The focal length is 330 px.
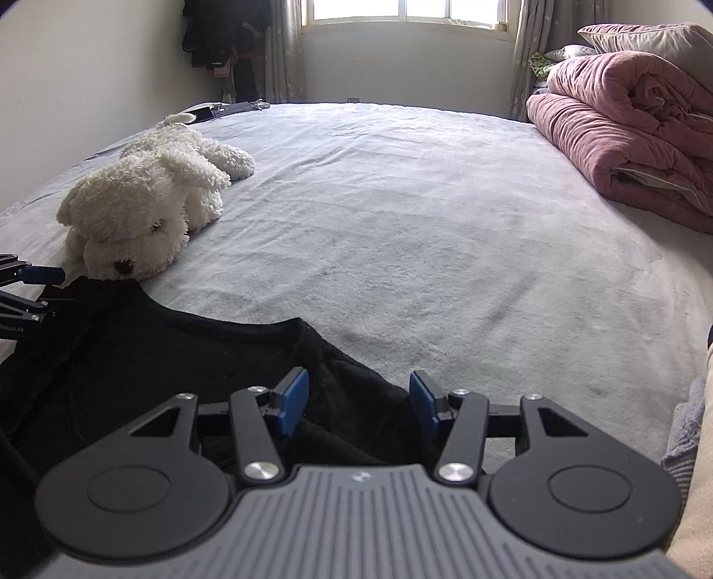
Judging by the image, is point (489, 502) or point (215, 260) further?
point (215, 260)

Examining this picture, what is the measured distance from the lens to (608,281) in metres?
0.252

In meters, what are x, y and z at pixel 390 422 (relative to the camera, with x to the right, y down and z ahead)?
(0.015, 0.059, 0.147)

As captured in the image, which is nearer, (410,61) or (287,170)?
(287,170)

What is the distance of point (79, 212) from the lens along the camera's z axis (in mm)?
214

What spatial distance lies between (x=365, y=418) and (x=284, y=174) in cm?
39.2

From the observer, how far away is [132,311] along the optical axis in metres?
0.222

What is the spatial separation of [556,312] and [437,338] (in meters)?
0.104

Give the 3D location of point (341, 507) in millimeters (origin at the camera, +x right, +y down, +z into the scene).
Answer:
(-3, 35, 47)

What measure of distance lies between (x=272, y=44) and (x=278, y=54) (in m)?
0.092

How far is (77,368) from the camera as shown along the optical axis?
173 mm

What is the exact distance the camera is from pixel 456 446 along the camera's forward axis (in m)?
0.065

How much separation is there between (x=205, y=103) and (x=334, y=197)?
1.354m

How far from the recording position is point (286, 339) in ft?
0.665

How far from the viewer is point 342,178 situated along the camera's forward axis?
43.0 cm

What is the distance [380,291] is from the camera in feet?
0.808

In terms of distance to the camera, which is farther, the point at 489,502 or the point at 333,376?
the point at 333,376

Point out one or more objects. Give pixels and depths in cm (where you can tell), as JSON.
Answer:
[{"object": "grey bed", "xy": [424, 223], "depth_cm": 32.9}, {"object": "rolled pink duvet", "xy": [624, 134]}, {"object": "plush dog", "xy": [143, 209], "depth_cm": 23.0}, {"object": "shirt", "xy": [134, 356], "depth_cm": 18.7}]
